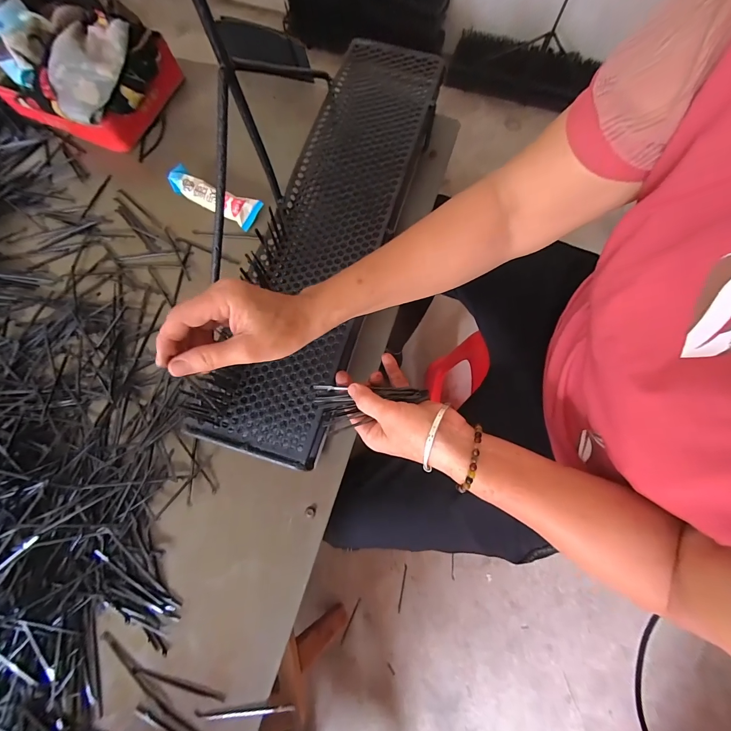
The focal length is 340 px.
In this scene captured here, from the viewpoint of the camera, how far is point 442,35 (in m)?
1.35

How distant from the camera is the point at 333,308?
296 mm

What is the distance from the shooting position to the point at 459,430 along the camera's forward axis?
0.966ft

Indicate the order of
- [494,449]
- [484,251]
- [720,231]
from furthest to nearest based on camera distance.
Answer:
[484,251]
[494,449]
[720,231]

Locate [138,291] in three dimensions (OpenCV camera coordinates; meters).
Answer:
(-0.331, -0.107, 0.500)

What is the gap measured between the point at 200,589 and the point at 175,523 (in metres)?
0.08

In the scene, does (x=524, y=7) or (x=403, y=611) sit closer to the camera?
(x=403, y=611)

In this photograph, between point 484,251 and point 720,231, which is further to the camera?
point 484,251

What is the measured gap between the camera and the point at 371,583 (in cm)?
86.5

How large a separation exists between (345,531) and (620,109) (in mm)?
512

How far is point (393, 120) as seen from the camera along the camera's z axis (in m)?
0.47

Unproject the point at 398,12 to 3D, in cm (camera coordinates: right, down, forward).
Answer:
(11.7, -124.2, 121.8)

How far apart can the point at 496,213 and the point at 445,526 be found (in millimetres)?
387

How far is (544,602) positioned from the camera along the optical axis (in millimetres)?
854

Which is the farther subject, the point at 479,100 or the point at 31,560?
the point at 479,100

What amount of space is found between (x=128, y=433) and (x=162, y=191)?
1.222ft

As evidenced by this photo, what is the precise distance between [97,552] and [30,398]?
0.23 metres

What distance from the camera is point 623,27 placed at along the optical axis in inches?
49.90

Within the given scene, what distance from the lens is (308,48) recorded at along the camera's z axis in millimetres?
1433

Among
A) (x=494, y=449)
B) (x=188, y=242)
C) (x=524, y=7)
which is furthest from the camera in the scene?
(x=524, y=7)

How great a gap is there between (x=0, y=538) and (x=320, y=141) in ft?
2.03

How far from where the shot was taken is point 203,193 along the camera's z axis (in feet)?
1.70

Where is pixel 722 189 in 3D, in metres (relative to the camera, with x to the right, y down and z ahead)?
(0.205, -0.100, 0.192)
